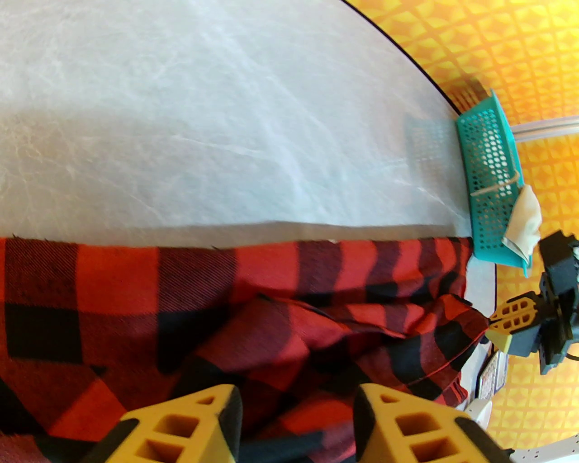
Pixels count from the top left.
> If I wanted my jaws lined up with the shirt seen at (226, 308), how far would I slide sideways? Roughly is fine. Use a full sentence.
The lateral shift required before the jaws line up with the shirt seen at (226, 308) is 0.02 meters to the left.
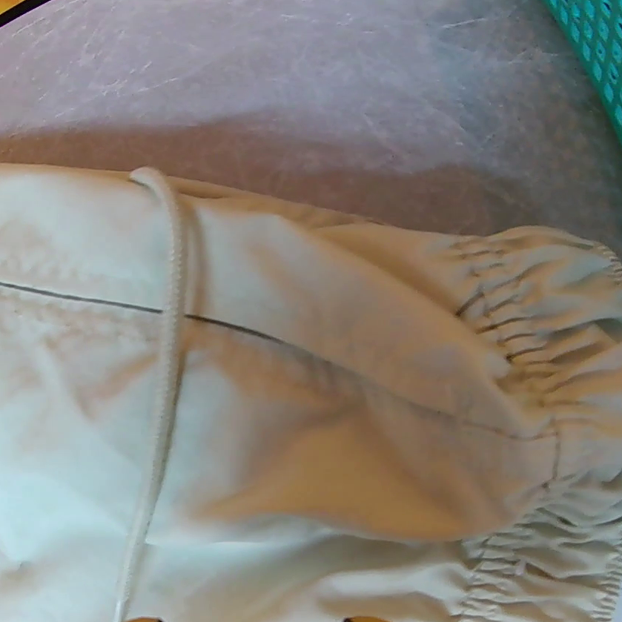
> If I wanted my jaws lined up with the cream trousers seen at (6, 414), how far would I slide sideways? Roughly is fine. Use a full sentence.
The lateral shift required before the jaws line up with the cream trousers seen at (6, 414) is 0.09 meters to the left.
